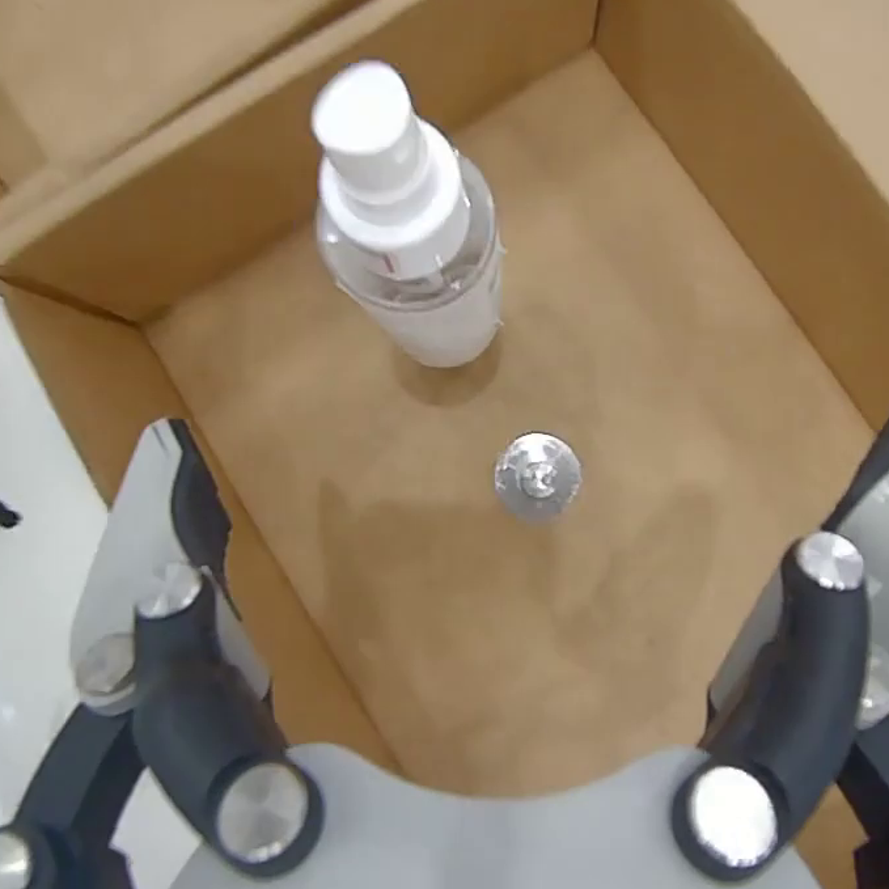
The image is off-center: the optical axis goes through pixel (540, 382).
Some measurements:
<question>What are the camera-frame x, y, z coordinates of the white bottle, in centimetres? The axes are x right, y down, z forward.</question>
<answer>(-2.1, -2.8, 11.2)</answer>
